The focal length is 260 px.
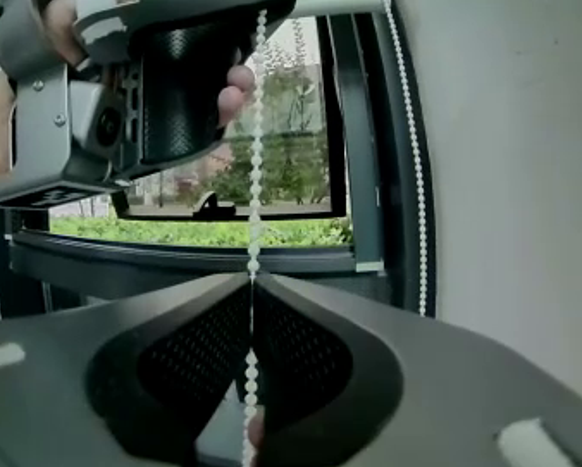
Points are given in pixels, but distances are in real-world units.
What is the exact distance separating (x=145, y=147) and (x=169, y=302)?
0.265 ft

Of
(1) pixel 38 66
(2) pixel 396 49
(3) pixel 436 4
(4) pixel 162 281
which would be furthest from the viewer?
(4) pixel 162 281

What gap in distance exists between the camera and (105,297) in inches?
14.75

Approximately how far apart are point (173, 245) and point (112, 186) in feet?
0.844

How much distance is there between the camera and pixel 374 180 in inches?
11.95

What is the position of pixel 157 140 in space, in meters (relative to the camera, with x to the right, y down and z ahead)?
(-0.069, -0.045, 0.117)

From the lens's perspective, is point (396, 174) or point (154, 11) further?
point (396, 174)

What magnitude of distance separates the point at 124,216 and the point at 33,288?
327mm

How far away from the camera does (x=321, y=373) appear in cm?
8.2

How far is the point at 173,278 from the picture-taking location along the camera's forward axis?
1.158ft

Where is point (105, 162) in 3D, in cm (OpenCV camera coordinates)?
(-8.5, -2.8, 9.9)

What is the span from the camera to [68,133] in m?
0.071

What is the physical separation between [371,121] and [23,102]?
1.052 feet

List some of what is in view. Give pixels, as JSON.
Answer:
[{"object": "chain", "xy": [255, 228]}]

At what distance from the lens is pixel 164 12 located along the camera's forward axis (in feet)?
0.246

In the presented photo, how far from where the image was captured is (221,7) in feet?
0.272

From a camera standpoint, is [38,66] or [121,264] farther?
[121,264]

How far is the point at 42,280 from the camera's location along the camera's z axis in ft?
1.276
